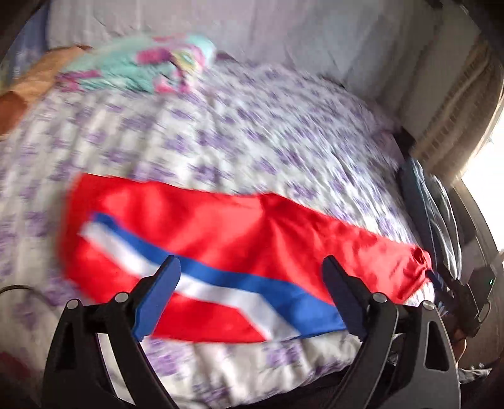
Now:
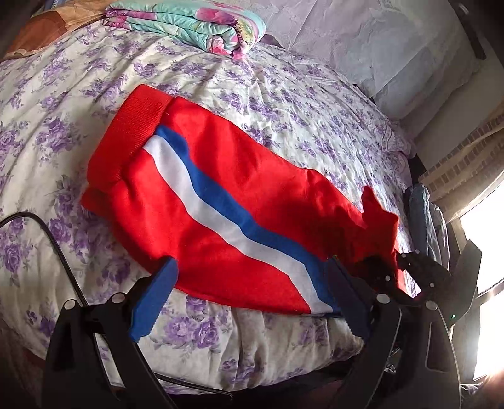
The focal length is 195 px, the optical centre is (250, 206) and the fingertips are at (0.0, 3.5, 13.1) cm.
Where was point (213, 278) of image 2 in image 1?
[167, 321]
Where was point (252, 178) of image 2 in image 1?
[189, 228]
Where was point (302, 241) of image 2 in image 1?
[257, 271]
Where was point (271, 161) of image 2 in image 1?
[208, 205]
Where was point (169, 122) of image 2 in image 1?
[97, 207]
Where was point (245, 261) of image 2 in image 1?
[193, 303]
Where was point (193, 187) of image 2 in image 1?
[132, 252]
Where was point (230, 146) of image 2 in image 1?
[161, 206]
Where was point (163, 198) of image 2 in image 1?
[106, 268]
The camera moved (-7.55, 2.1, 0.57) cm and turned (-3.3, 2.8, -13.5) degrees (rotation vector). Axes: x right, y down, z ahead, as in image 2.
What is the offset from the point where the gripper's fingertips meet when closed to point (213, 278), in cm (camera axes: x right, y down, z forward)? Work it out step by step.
Match in image 1: (167, 321)
Lens distortion: too large to triangulate
Estimated depth ≈ 12.6 cm
Right of the camera ≈ -2.6 cm
Down from the camera ≈ 4.9 cm
Offset = (right, down, depth) − fingertips = (-2.6, 4.9, 12.6) − (0.0, 3.5, 13.1) = (-2.6, 1.4, -0.5) cm
Between the fingers? maybe
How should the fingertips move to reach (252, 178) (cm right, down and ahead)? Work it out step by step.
Match in image 1: (189, 228)
Lens distortion: small
With the camera's turn undone = (189, 228) rotated by (3.3, -2.8, 13.5) degrees = (176, 201)
Parallax in x = 176 − 252 = -76 px
Pixels from centre = 176 − 250 = -74 px
Depth = (focal length × move right − pixels from centre × move ahead) / parallax = (195 × (-7.55) − (-74) × 0.57) / (-76) = (-1472.25 − (-42.18)) / (-76) = -1430.07 / (-76) = 18.8 cm
Right of the camera = (x − centre x) × depth / focal length = (252 − 250) × 18.8 / 195 = 0.2 cm
Down from the camera = (y − centre y) × depth / focal length = (178 − 206) × 18.8 / 195 = -2.7 cm
Offset = (right, down, depth) − fingertips = (0.2, -2.7, 18.8) − (0.0, 3.5, 13.1) = (0.2, -6.2, 5.7) cm
Between the fingers? no
